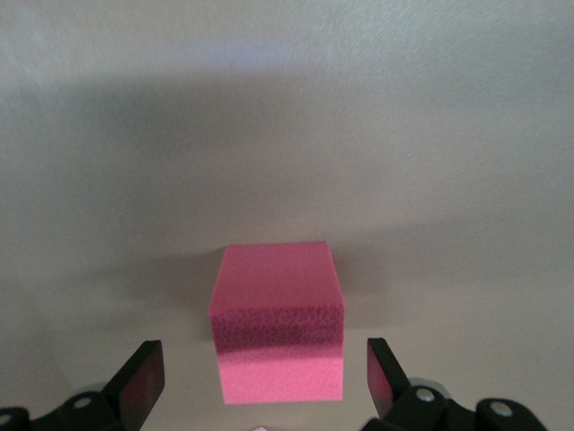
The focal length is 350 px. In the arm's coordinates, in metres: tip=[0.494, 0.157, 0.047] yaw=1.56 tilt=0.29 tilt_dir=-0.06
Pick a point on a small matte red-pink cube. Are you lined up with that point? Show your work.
Small matte red-pink cube: at (277, 323)
Going straight down, the gripper lands at: (266, 343)
Offset right in the picture ≈ 0.006 m
Offset up in the picture ≈ 0.018 m
Picture right, in the arm's axes = (cos(yaw), sin(yaw)) = (cos(1.56), sin(1.56)) = (0.011, 1.000)
Picture up, in the arm's axes = (-sin(yaw), cos(yaw)) = (-1.000, 0.011)
Move = offset right × picture right + offset up × picture up = 0.006 × (0.011, 1.000) + 0.018 × (-1.000, 0.011) = (-0.018, 0.006) m
New position = tip + move = (0.494, 0.157) + (-0.018, 0.006) = (0.476, 0.163) m
Distance to move = √((-0.018)² + 0.006²) = 0.019 m
Lined up (within 0.02 m)? 0.019 < 0.02, so yes
